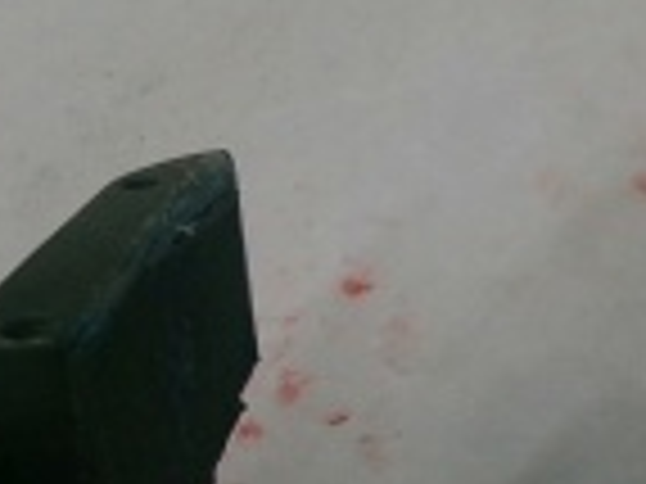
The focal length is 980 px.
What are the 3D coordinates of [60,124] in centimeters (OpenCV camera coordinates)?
(-4.6, -2.1, 19.1)

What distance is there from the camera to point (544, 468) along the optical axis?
0.123 m

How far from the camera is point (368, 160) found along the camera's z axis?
16.1cm

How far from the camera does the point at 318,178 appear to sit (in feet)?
0.534

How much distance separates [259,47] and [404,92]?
32 mm

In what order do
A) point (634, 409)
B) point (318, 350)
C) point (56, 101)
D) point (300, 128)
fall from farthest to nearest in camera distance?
1. point (56, 101)
2. point (300, 128)
3. point (318, 350)
4. point (634, 409)

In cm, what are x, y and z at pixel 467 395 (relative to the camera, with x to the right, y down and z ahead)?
(2.0, 2.1, 13.3)

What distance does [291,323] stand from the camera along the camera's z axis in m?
0.150

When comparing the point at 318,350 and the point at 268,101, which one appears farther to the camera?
the point at 268,101

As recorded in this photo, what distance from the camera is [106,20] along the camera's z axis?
20.3 cm

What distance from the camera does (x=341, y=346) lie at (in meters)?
0.145

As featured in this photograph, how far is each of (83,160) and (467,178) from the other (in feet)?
0.233

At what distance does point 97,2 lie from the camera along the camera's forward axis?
0.207 m

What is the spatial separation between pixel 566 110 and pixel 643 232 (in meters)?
0.026

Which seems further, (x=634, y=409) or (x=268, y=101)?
(x=268, y=101)

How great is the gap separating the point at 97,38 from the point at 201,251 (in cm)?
11.1

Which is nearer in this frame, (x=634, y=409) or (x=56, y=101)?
(x=634, y=409)

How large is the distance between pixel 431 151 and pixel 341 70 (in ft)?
0.087

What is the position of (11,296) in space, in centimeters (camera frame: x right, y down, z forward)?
(-2.4, 0.5, 8.6)

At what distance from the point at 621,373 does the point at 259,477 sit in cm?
5.2

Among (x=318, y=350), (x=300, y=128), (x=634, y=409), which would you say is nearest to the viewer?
(x=634, y=409)

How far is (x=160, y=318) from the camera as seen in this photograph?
0.091 m

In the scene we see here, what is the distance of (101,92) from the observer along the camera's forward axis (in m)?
0.192
